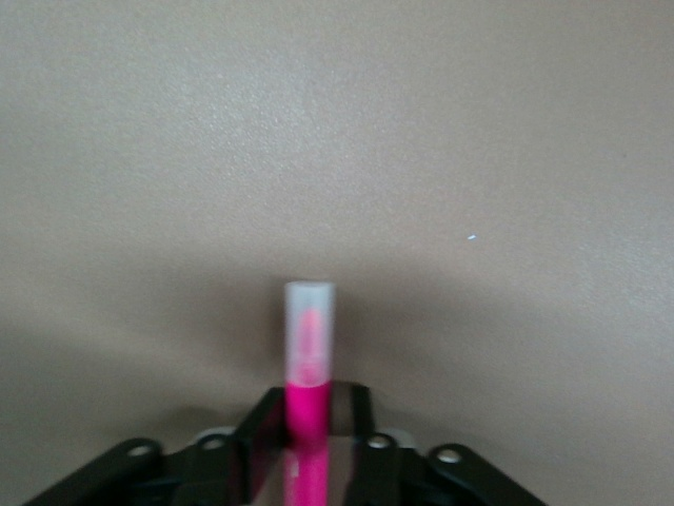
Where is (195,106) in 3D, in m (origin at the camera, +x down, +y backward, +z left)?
(-0.052, -0.139, 0.050)

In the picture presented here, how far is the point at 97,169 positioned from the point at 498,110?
0.464ft

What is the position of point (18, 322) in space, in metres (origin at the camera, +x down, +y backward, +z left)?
(0.023, -0.144, 0.114)

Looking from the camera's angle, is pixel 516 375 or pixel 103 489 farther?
pixel 516 375

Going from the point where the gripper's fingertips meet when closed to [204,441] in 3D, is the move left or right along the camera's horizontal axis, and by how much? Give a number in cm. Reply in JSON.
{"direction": "left", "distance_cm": 3.0}

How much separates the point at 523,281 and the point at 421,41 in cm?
9.3

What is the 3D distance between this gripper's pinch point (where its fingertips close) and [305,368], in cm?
3.7

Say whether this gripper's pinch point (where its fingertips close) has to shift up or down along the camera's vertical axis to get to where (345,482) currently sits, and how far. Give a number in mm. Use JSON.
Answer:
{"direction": "down", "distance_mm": 23}

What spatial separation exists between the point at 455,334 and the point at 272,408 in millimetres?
71

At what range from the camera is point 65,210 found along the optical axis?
0.461 feet

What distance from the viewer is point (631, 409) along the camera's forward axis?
0.157m

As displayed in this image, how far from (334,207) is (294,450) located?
3.37 inches

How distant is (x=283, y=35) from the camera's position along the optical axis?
0.138 meters

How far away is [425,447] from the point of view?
0.154 m

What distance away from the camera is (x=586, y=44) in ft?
0.468

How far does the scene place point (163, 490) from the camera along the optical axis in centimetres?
10.4

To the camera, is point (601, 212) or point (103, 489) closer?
point (103, 489)

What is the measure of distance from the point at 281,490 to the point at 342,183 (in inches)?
4.55

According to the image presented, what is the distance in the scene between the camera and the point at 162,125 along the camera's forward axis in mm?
139

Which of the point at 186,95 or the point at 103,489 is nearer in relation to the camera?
the point at 103,489

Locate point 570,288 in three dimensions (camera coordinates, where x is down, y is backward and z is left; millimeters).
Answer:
(11, -151, -86)

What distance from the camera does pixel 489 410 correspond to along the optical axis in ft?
0.506

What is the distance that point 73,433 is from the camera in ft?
0.487

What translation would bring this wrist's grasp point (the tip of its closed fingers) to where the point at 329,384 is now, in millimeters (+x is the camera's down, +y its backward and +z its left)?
(-18, 20, -6)
